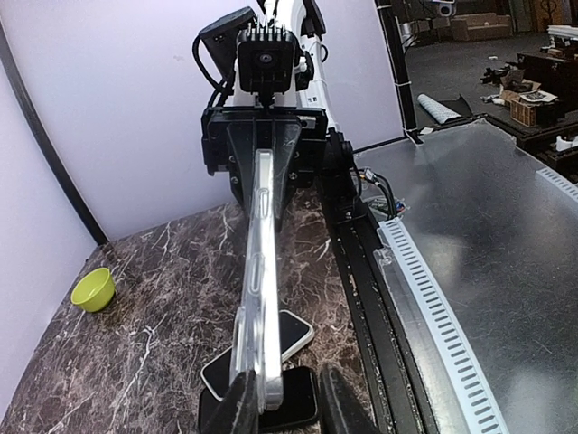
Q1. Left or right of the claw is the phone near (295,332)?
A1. right

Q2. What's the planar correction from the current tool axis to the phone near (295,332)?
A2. 1.5 centimetres right; 20.2 centimetres down

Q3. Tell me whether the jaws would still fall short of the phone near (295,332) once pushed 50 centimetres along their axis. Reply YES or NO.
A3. NO

